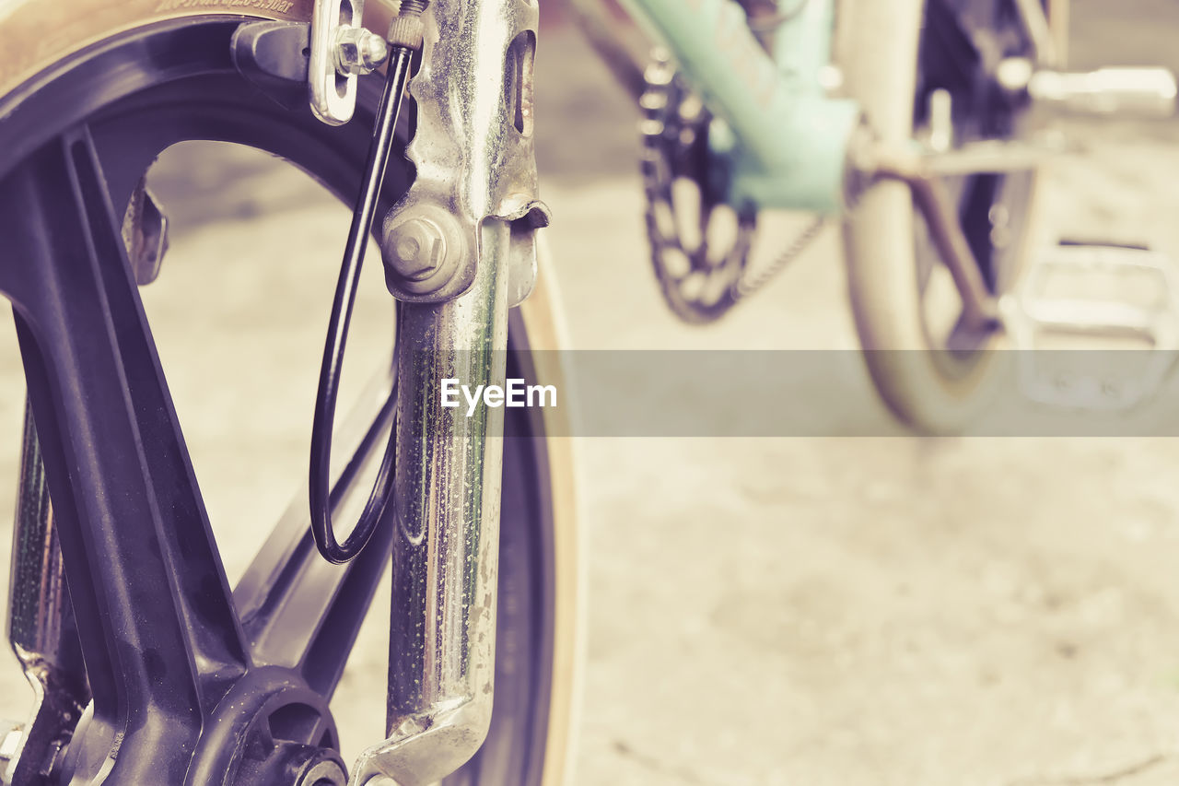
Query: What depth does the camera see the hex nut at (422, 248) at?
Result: 18.7in.
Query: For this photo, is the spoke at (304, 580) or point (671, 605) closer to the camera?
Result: The spoke at (304, 580).
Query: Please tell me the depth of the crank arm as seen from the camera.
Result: 36.1in.
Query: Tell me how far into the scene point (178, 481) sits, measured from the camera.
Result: 19.8in.
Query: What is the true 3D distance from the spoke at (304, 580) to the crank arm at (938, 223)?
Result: 19.0in.
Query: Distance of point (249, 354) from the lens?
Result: 49.3in.
